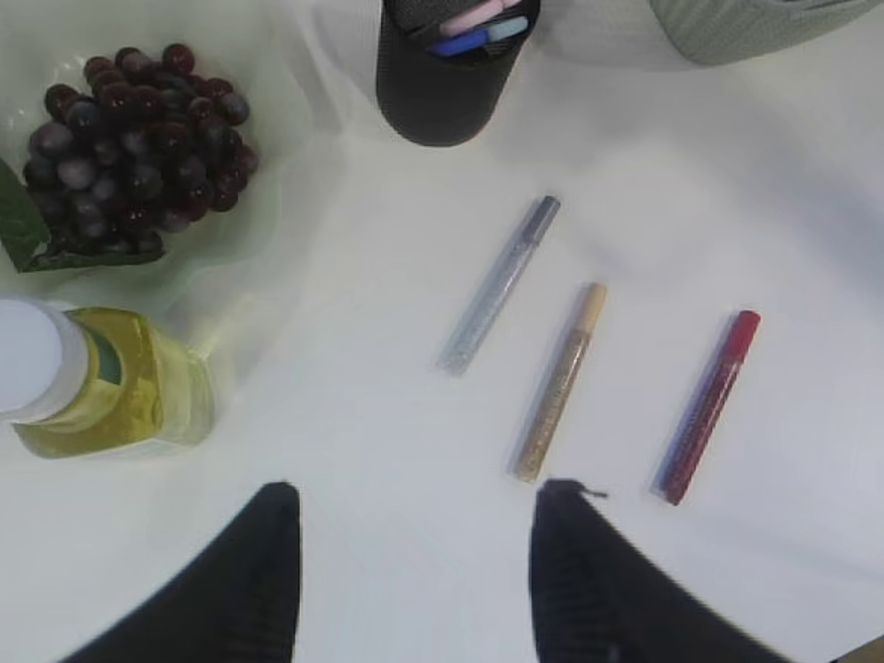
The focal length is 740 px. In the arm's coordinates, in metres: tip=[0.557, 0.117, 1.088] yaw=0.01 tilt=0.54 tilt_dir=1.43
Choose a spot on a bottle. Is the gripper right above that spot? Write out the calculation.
Bottle: pixel (73, 378)
Going straight down, the gripper lands at: (360, 483)
Offset right in the image ≈ -0.101 m
Offset up in the image ≈ 0.039 m
Image right, in the arm's axes = (cos(yaw), sin(yaw)) = (cos(0.01), sin(0.01)) = (1.000, 0.010)
Image up, in the arm's axes = (-sin(yaw), cos(yaw)) = (-0.010, 1.000)
Move = offset right · image right + offset up · image up = -0.101 · (1.000, 0.010) + 0.039 · (-0.010, 1.000) = (-0.101, 0.038) m
New position = tip + move = (0.557, 0.117) + (-0.101, 0.038) = (0.456, 0.155) m
Length of the move = √((-0.101)² + 0.038²) = 0.108 m
Lined up (within 0.02 m)? 0.108 ≥ 0.02, so no
